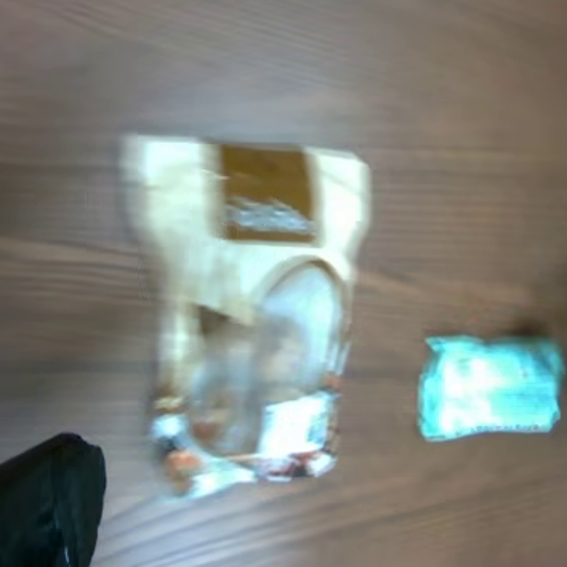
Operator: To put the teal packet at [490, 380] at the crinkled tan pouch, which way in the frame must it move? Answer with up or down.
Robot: Up
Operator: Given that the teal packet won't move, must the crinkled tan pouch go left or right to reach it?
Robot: Right
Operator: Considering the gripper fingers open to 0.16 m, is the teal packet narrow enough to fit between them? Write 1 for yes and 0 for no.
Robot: 1
